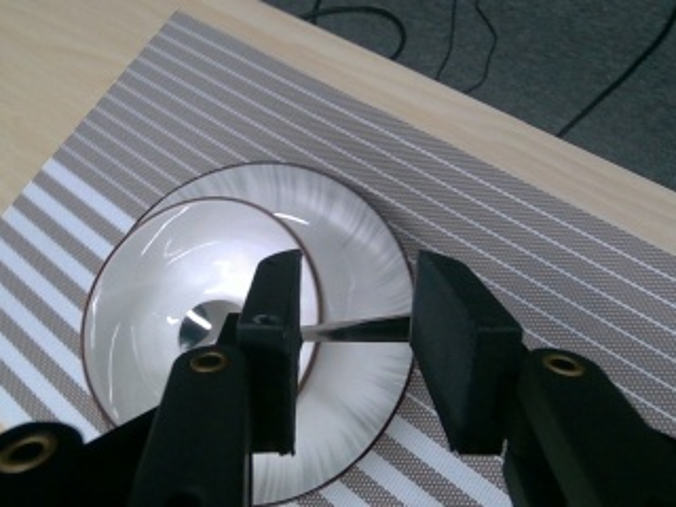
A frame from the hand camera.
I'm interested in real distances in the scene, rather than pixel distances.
direct distance the point at (24, 292)–the point at (575, 58): 116.5 cm.
the handle at (355, 330) z distance from camera: 16.1 cm.
front-most of the point at (598, 55), the point at (24, 292): The point at (24, 292).
the point at (389, 442) / the handle at (355, 330) distance: 10.8 cm.
farther one between the point at (584, 39) and the point at (389, 442): The point at (584, 39).
spatial distance the point at (157, 235) to the point at (584, 39): 117.2 cm.
the point at (157, 235) camera distance: 22.1 cm.
closer: the point at (575, 58) or the point at (404, 87): The point at (404, 87).
